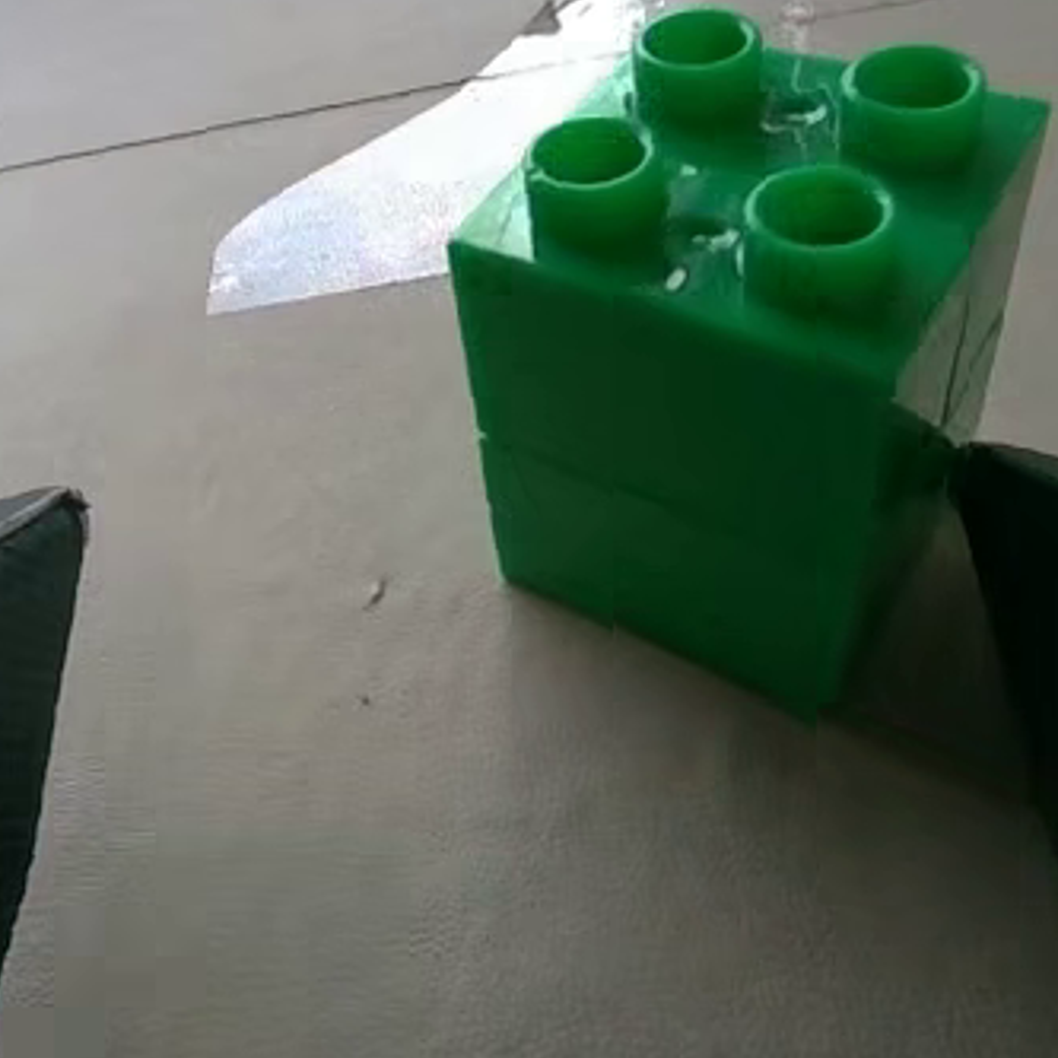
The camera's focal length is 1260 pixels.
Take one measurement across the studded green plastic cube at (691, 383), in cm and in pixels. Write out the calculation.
Physical span ≈ 4.9 cm
Opposite edges: (585, 613), (842, 60)
Span in pixels = √((842 − 585)² + (613 − 60)²) = 610 px
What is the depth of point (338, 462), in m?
0.131
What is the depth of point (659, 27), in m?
0.095
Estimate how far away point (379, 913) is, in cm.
9.5
